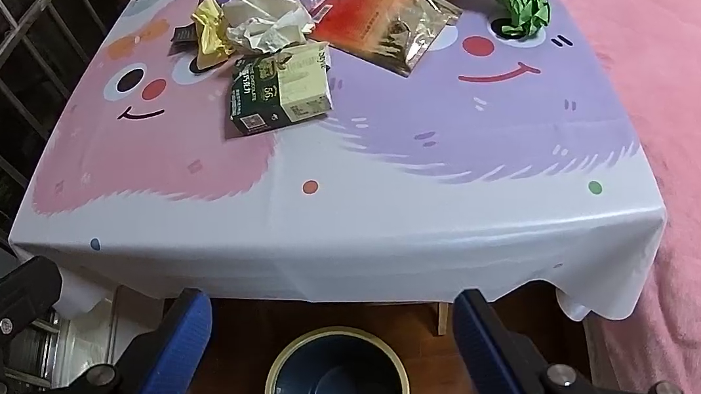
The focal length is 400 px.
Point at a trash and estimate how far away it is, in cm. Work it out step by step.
Pixel: (283, 89)
Opposite edges: (229, 100), (327, 77)
Span in pixels = √((327 - 229)² + (100 - 77)²) = 101 px
Real span ≈ 9.5 cm
Distance = focal length · real span / span in pixels = 400 · 9.5 / 101 = 37.6 cm
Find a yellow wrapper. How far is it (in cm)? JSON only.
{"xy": [214, 48], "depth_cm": 42.1}
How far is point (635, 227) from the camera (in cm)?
25.7
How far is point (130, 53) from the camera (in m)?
0.509
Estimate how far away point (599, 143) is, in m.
0.287
